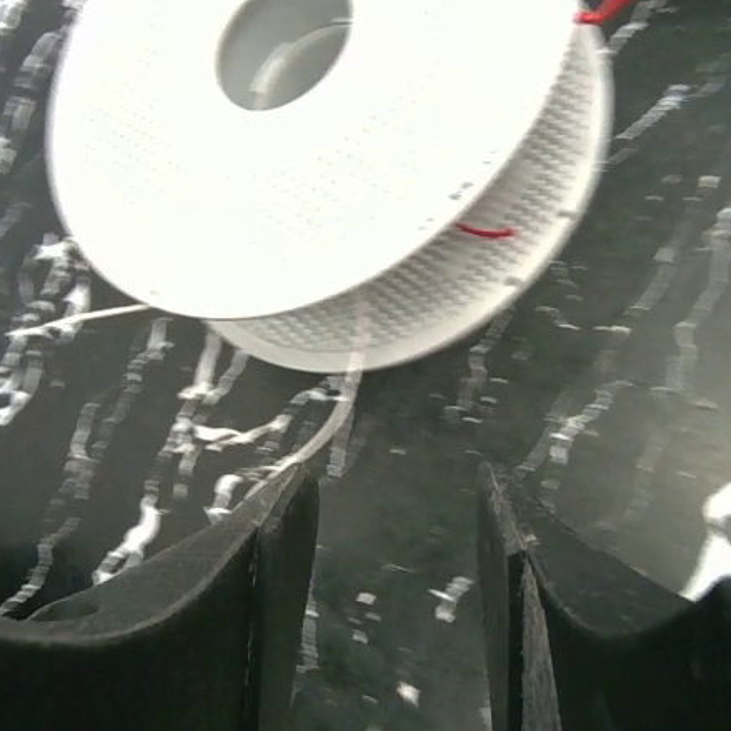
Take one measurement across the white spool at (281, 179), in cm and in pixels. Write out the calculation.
Real size ≈ 19.6 cm
Opposite edges: (52, 179), (595, 179)
Apparent size = 595 - 52 = 543 px
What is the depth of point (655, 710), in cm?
4.7
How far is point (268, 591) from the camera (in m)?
0.103
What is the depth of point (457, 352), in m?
0.263
